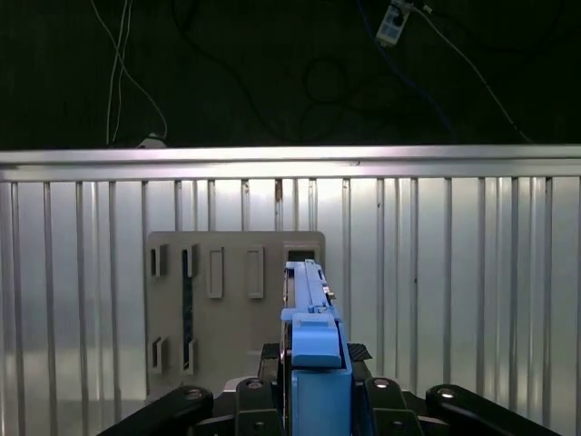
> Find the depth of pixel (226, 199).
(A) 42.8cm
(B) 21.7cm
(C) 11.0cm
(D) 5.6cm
A
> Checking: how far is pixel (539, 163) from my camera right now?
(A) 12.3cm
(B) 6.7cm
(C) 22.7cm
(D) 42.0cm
D
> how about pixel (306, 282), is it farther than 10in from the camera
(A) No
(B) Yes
A
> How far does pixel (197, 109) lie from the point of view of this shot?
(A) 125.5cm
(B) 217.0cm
A
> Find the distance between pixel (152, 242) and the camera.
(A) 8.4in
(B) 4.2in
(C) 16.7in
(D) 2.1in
C
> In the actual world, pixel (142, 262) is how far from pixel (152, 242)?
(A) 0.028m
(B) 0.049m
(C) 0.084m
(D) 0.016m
A
